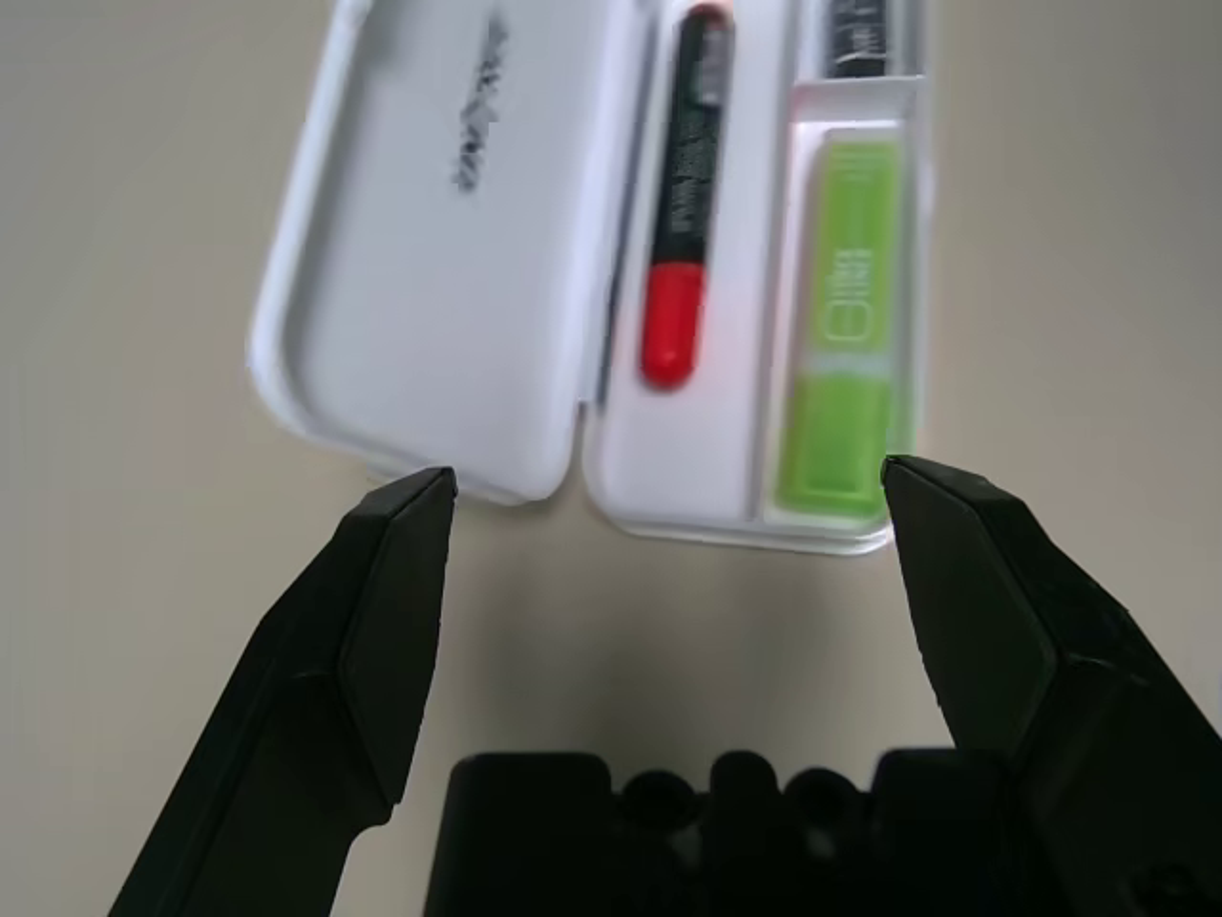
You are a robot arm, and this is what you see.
The lid near (430, 319) sits 0.18 metres from the camera.
The distance from the camera to the marker near (707, 33) is 0.23 metres.
